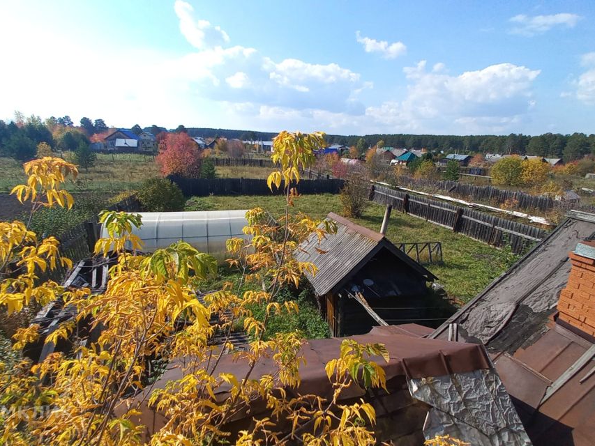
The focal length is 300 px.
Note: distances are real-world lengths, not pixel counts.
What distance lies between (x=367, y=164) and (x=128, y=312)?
51305 mm

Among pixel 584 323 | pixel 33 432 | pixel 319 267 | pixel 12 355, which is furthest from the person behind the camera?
pixel 319 267

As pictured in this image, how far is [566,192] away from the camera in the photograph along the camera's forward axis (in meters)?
24.3

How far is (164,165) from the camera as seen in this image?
99.1 feet

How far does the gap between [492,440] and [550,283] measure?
2966 millimetres

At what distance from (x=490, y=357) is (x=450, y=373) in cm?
142

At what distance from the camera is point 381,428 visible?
9.02 ft

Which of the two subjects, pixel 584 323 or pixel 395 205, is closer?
pixel 584 323

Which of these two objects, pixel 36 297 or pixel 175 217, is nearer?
pixel 36 297

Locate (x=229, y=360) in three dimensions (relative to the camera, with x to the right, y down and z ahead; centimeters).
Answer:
(-83, 167, 360)

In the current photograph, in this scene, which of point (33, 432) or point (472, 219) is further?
point (472, 219)

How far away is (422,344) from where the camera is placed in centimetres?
346

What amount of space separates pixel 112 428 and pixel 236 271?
10.5 meters

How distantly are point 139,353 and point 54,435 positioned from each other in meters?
0.71

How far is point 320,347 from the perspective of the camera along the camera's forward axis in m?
3.87

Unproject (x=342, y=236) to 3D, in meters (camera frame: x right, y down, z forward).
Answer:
(1.41, 0.43, 9.39)

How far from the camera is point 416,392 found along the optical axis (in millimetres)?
2879

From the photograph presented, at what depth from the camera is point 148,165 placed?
46.2 m

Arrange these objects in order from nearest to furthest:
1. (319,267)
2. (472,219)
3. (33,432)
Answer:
(33,432) → (319,267) → (472,219)

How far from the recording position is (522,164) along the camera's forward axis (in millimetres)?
33510

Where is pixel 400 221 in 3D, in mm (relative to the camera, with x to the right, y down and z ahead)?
(7063, -75, 20259)

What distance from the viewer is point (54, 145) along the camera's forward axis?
2452 inches

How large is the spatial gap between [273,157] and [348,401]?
246 cm
